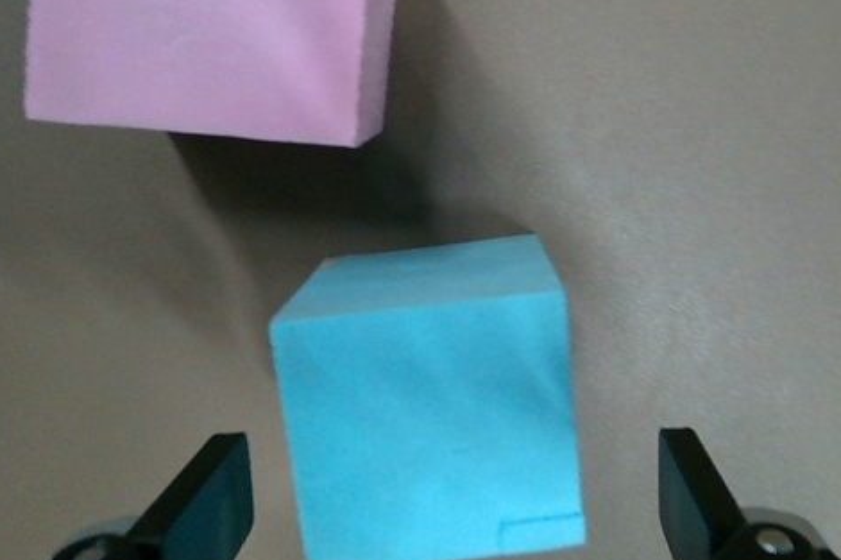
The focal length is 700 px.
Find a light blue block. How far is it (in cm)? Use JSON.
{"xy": [423, 356], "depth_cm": 14.5}
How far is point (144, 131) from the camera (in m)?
0.189
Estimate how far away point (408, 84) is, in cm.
19.2
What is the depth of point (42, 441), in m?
0.199
